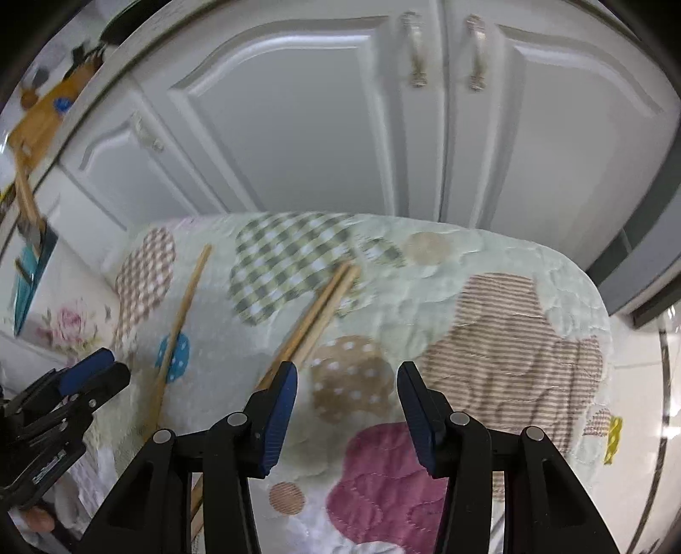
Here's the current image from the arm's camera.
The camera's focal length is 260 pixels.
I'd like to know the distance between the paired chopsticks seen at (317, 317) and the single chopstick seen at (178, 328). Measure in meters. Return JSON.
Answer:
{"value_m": 0.116}
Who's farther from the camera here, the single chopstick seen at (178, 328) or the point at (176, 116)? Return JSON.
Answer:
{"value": "point at (176, 116)"}
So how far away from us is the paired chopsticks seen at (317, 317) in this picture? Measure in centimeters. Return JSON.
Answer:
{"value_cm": 15.6}
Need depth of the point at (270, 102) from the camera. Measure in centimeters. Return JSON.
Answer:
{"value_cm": 27.4}
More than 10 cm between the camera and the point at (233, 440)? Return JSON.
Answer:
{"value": false}
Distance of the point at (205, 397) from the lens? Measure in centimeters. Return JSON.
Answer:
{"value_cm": 15.0}
